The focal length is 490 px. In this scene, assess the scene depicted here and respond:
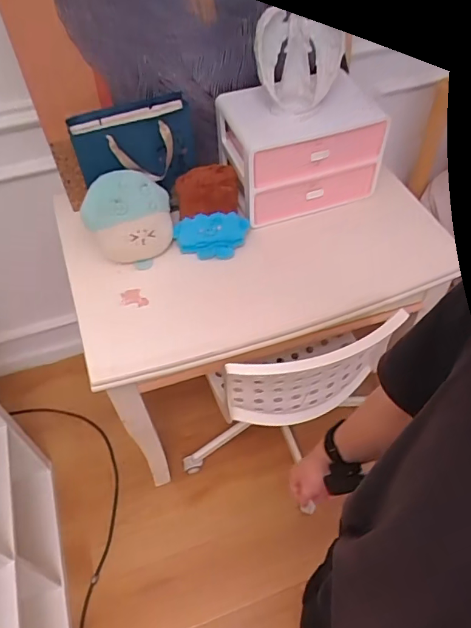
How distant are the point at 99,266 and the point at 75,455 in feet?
2.695

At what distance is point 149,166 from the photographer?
114.6cm

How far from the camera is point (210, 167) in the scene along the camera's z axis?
1.153m

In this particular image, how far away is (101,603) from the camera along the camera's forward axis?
1.345 metres

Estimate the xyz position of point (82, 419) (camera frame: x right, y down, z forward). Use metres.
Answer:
(-0.551, 0.380, 1.764)

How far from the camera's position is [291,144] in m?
1.049

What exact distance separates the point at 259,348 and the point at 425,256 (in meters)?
0.598

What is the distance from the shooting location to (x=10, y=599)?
1.110 meters

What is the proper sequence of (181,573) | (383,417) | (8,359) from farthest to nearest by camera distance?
(8,359) > (181,573) > (383,417)

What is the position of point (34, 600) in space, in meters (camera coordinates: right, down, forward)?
(-0.546, 0.779, 1.330)

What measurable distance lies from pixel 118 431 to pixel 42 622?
60.5 cm

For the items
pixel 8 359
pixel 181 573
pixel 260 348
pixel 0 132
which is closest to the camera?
pixel 260 348

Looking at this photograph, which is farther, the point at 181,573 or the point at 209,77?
the point at 181,573

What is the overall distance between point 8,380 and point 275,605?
1.219m

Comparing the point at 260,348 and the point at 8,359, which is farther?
the point at 8,359

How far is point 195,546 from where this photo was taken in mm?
1423

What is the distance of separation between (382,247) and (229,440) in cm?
77.6

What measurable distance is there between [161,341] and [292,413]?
1.279 feet

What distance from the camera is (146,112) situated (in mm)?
1094

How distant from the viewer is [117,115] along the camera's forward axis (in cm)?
107.0

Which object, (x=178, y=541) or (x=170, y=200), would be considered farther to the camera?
(x=178, y=541)

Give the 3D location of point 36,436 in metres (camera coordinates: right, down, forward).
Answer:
(-0.675, 0.417, 1.658)

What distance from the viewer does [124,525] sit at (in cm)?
149.1
